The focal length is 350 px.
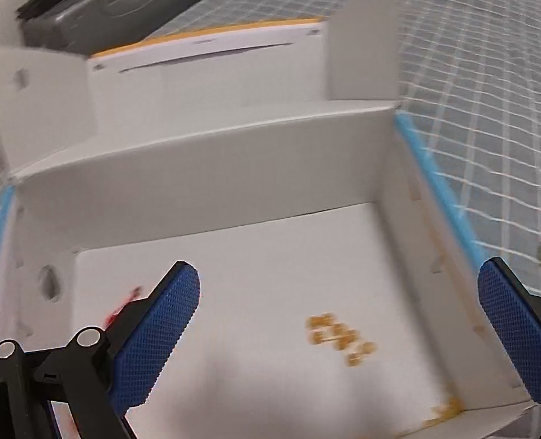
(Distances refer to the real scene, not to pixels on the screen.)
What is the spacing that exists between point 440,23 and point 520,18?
0.860 feet

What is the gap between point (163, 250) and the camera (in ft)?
1.077

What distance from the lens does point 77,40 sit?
553 millimetres

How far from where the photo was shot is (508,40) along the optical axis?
0.543 metres

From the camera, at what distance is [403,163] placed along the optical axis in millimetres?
250

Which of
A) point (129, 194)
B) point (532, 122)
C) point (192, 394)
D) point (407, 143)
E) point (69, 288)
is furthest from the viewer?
point (532, 122)

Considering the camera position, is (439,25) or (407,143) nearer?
(407,143)

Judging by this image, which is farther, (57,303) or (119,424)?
(57,303)

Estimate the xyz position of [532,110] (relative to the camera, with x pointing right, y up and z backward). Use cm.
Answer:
(40.7, 16.2, -41.2)

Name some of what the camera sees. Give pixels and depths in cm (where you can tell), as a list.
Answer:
- white cardboard box (205, 190): 28.7 cm
- red cord bracelet (111, 317)

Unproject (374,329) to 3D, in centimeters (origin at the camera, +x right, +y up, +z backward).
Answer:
(8.1, -9.3, -26.8)

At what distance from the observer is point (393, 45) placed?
23.3 cm

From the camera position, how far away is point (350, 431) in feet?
0.741

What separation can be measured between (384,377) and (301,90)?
366mm

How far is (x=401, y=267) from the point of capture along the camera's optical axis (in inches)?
11.62

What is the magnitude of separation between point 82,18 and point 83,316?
575 millimetres

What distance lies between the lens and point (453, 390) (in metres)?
0.227

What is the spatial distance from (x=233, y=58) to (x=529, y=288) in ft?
1.453
